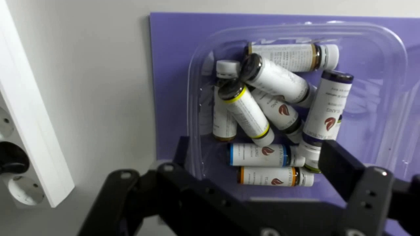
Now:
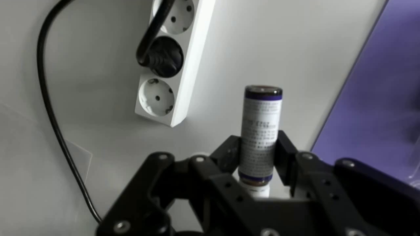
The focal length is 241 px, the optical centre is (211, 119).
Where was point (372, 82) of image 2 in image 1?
[174, 128]
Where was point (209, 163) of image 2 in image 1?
on the gripper
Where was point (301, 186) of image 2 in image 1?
on the gripper
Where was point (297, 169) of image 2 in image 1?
on the gripper
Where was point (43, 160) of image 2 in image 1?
out of view
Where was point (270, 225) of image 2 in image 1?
on the gripper
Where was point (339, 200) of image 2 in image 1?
on the gripper
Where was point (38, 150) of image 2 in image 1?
out of view
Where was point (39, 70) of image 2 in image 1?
out of view
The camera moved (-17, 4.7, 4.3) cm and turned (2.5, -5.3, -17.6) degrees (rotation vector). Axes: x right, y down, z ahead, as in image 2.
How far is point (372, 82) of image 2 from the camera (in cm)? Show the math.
In image 1: (174, 128)
Lens distortion: small
Without the rotation = (174, 128) rotated by (-2.5, 5.3, 17.6) degrees = (194, 130)
Disparity in x = 194 - 372 = -178 px
Pixels from centre = 194 - 211 = -17 px
Depth = (focal length · move right - pixels from centre · move ahead) / disparity = (241 · (-17) - (-17) · 4.3) / (-178) = (-4097 - (-73.1)) / (-178) = -4023.9 / (-178) = 22.6 cm
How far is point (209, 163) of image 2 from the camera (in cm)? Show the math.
In image 1: it moves with the camera, so can't triangulate
Estimated depth ≈ 11.9 cm
